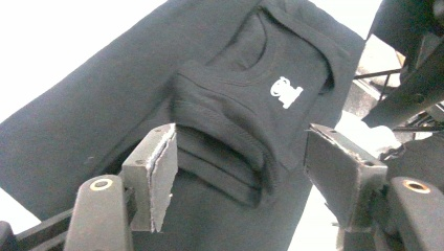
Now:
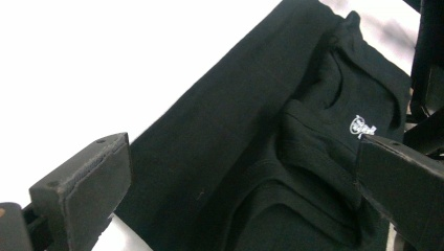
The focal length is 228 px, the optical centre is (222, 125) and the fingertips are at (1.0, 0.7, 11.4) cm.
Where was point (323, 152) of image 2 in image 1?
[216, 111]
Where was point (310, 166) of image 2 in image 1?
[201, 126]
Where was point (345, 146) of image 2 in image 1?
[243, 106]
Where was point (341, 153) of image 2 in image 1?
[239, 112]
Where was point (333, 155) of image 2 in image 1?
[228, 114]
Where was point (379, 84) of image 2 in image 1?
[309, 44]
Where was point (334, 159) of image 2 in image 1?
[229, 118]
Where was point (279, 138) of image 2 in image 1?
[172, 100]
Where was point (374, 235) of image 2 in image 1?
[273, 193]
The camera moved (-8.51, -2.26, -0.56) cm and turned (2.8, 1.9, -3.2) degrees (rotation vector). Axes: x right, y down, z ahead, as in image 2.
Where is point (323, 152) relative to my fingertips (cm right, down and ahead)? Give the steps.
Match in image 1: (216, 111)
Lens distortion: small
With the camera's turn undone = (216, 111) rotated by (-2.8, -1.9, 3.2) degrees = (209, 122)
Disparity in x = 209 - 323 = -114 px
Pixels from centre = 209 - 222 = -13 px
Depth = (focal length * move right - pixels from centre * move ahead) / disparity = (228 * (-8.51) - (-13) * (-0.56)) / (-114) = (-1940.28 - 7.28) / (-114) = -1947.56 / (-114) = 17.1 cm
Right of the camera = (x - centre x) * depth / focal length = (323 - 222) * 17.1 / 228 = 7.6 cm
Down from the camera = (y - centre y) * depth / focal length = (152 - 125) * 17.1 / 228 = 2.0 cm
From the fingertips = (right, down, depth) - fingertips = (7.6, 2.0, 17.1) - (1.0, 0.7, 11.4) = (6.6, 1.3, 5.7) cm
Would closing now pinch that exact spot? no
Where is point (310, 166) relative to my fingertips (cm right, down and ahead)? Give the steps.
Match in image 1: (201, 126)
Lens distortion: small
With the camera's turn undone = (201, 126) rotated by (-2.8, -1.9, 3.2) degrees = (193, 136)
Disparity in x = 193 - 310 = -117 px
Pixels from centre = 193 - 222 = -29 px
Depth = (focal length * move right - pixels from centre * move ahead) / disparity = (228 * (-8.51) - (-29) * (-0.56)) / (-117) = (-1940.28 - 16.24) / (-117) = -1956.52 / (-117) = 16.7 cm
Right of the camera = (x - centre x) * depth / focal length = (310 - 222) * 16.7 / 228 = 6.4 cm
Down from the camera = (y - centre y) * depth / focal length = (166 - 125) * 16.7 / 228 = 3.0 cm
From the fingertips = (right, down, depth) - fingertips = (6.4, 3.0, 16.7) - (1.0, 0.7, 11.4) = (5.4, 2.3, 5.3) cm
Would closing now pinch that exact spot? no
